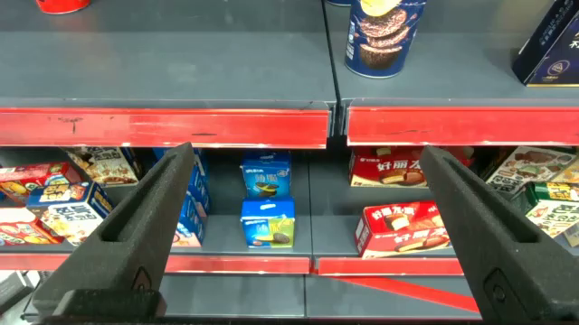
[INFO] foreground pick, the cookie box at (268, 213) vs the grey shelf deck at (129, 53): The grey shelf deck
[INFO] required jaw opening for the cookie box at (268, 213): 9.6cm
